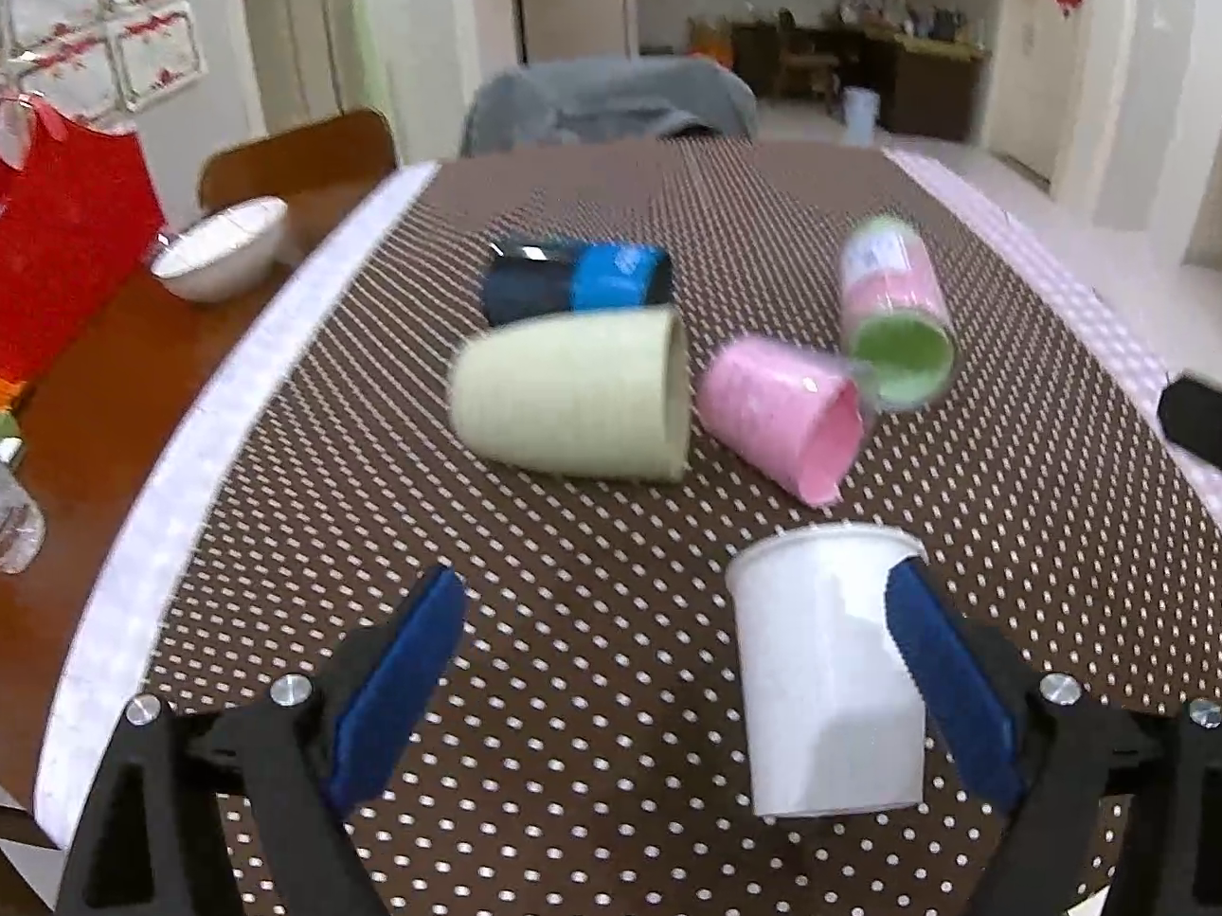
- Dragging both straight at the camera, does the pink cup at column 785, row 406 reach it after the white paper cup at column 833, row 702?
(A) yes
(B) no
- A
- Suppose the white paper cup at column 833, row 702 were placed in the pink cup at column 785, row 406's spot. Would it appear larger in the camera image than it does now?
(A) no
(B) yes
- A
